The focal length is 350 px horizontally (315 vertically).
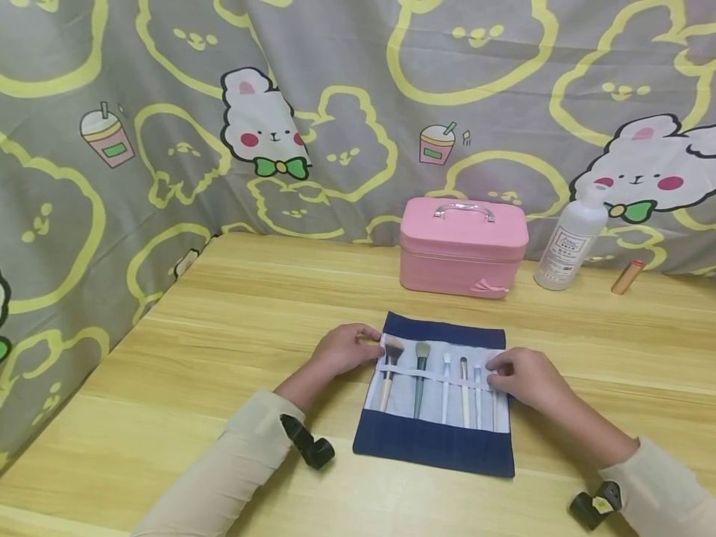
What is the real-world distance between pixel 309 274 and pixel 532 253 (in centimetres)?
42.8

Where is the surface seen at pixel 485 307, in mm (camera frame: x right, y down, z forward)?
(215, 74, 567)

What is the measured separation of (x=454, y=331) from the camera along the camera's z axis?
1.748 ft

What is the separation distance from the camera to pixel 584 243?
50.3 cm

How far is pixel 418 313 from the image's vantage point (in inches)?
22.47

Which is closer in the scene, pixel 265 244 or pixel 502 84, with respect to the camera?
pixel 502 84

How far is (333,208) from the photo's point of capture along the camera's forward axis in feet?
2.150

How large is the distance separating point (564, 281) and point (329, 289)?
413 millimetres

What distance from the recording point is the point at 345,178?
1.934 ft

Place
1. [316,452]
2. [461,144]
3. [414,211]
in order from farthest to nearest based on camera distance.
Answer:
1. [414,211]
2. [461,144]
3. [316,452]

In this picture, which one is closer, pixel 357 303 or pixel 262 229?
pixel 357 303

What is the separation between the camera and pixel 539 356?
0.411 metres

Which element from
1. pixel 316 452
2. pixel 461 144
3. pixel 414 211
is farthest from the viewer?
pixel 414 211

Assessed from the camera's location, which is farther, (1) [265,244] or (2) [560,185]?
(1) [265,244]

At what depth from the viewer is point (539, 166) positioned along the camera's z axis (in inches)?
20.29

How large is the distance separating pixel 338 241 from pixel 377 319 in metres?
0.235

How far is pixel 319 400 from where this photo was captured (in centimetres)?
47.4

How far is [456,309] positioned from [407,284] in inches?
4.05

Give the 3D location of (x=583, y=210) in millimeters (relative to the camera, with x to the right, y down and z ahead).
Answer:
(333, -95, 482)

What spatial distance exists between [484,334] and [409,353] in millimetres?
125

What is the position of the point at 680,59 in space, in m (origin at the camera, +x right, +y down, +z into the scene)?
(0.388, -0.280, 0.381)

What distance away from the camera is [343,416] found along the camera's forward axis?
445 mm

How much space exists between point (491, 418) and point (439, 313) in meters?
0.195
